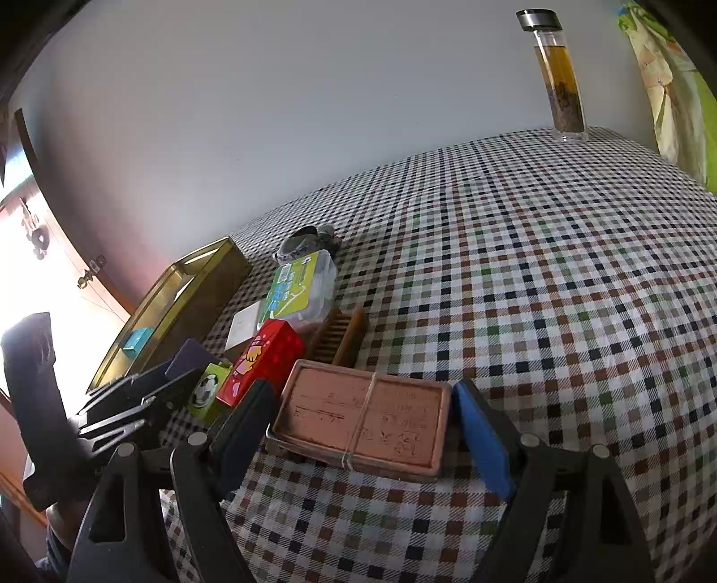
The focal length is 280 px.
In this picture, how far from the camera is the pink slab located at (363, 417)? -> 10.4 cm
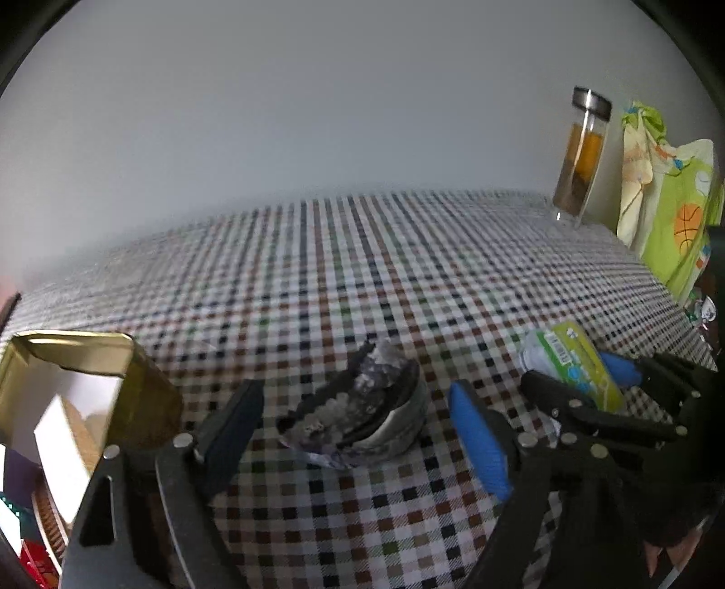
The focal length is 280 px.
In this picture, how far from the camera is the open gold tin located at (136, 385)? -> 9.3 cm
